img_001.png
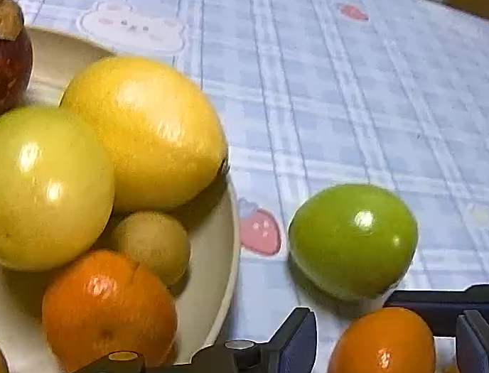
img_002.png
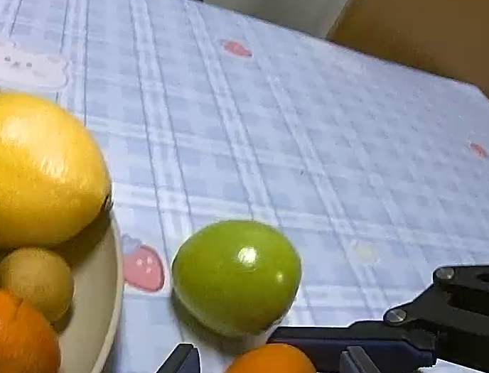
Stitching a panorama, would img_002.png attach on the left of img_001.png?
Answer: No.
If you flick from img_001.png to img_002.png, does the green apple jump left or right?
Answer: Left.
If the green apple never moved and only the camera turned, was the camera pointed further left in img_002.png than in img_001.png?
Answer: No.
